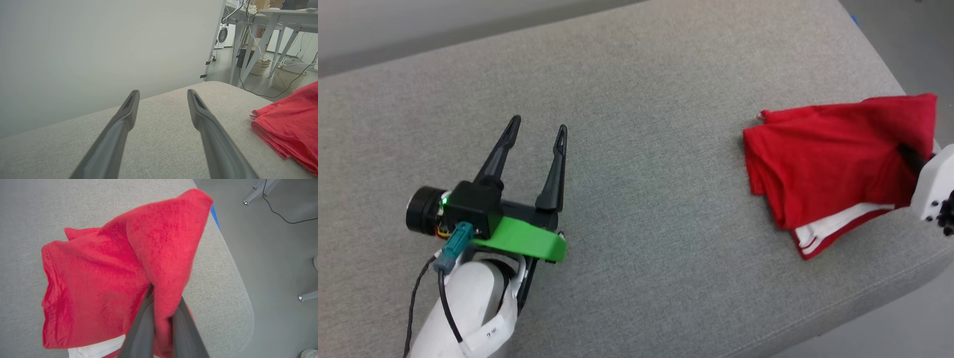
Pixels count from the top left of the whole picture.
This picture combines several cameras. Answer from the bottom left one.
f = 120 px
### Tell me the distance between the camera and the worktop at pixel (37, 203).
20.9 centimetres

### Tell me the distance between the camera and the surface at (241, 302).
20.6 centimetres

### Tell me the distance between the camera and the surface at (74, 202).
21.8 centimetres

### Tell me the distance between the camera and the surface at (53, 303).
15.8 centimetres

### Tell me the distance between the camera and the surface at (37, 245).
18.4 centimetres

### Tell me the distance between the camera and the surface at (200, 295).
20.7 centimetres

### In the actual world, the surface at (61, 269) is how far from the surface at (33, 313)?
7.2 centimetres

